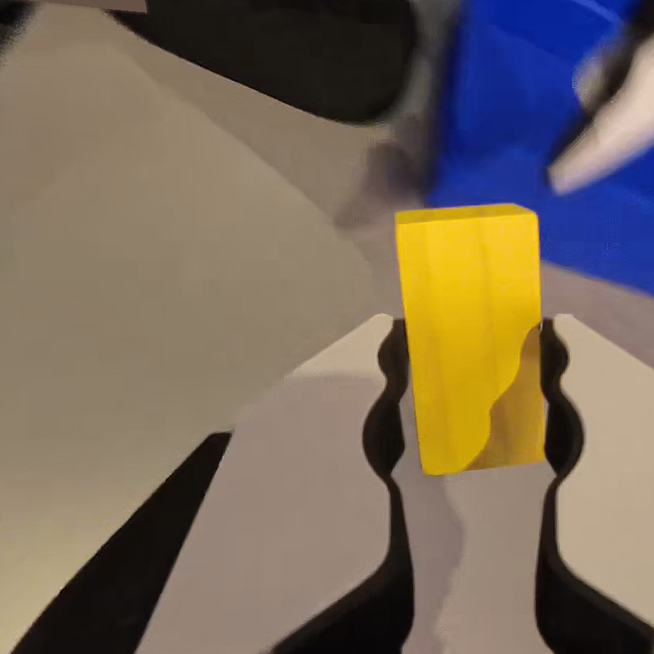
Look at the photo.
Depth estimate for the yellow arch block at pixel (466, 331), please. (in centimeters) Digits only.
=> 13.0
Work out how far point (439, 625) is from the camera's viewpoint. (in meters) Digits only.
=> 0.293
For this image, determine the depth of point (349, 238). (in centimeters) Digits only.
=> 36.2
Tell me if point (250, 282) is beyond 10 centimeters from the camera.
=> Yes
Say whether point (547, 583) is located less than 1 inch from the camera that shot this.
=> No
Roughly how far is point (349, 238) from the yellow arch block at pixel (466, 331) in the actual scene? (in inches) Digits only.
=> 9.4
